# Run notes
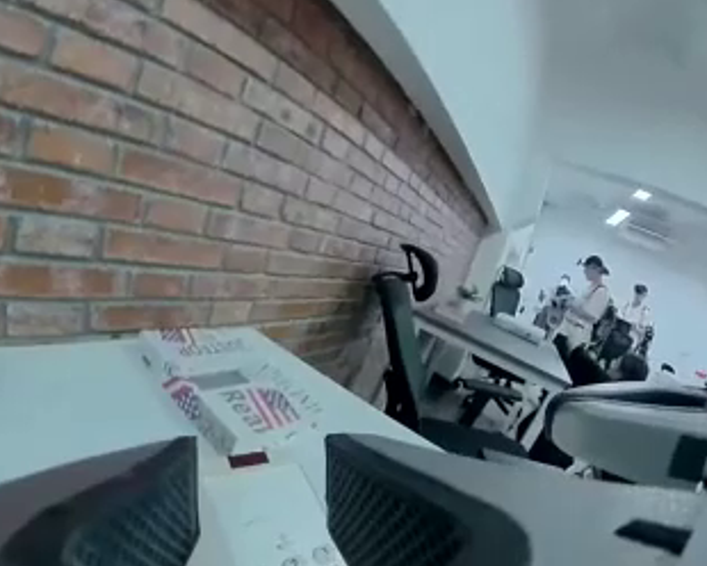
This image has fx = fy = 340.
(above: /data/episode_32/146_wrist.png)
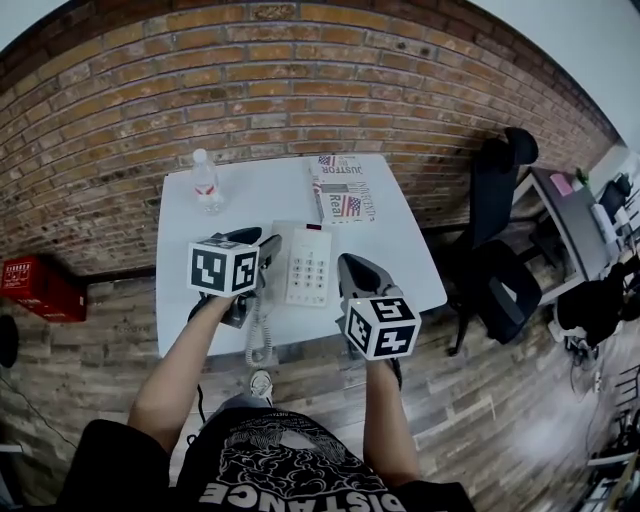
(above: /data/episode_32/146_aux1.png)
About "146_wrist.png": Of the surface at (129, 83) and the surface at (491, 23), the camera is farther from the surface at (491, 23).
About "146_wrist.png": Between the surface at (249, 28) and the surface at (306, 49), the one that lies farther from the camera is the surface at (306, 49).
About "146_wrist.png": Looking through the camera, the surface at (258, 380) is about forty-eight centimetres away.
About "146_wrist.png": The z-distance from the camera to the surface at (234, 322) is seventy centimetres.
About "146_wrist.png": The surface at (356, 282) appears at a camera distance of one hundred fourteen centimetres.
